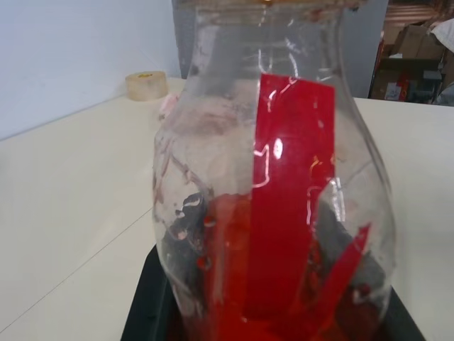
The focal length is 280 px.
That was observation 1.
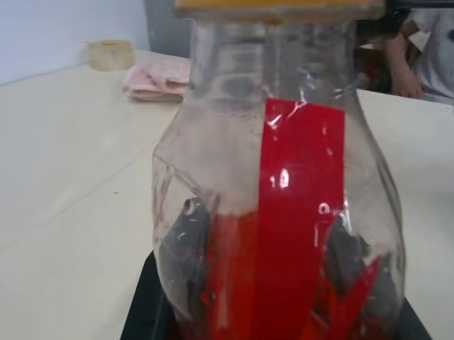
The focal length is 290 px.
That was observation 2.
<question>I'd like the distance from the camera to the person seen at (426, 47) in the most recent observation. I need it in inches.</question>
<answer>36.8</answer>
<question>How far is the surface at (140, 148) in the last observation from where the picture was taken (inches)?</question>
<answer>14.9</answer>
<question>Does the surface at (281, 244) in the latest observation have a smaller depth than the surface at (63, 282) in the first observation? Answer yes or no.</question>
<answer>yes</answer>
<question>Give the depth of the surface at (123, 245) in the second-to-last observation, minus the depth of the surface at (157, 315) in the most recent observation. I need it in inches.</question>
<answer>8.6</answer>
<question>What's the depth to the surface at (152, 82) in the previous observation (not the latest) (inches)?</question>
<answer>26.7</answer>
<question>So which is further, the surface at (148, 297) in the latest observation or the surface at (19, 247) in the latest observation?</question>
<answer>surface at (19, 247) in the latest observation</answer>
